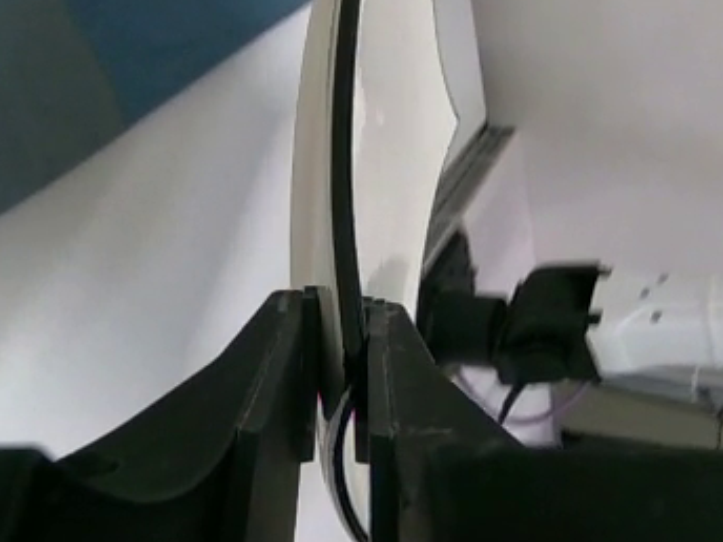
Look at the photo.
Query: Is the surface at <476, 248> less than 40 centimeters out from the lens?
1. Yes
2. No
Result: 2
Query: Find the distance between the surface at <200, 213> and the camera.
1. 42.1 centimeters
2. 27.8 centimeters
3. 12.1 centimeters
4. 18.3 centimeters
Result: 1
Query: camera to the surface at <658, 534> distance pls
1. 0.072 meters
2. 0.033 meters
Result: 2
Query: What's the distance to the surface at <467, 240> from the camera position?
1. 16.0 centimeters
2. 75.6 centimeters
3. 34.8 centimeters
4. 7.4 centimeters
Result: 2
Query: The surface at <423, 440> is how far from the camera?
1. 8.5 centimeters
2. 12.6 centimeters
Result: 1
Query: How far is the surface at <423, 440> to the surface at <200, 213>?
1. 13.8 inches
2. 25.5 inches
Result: 1
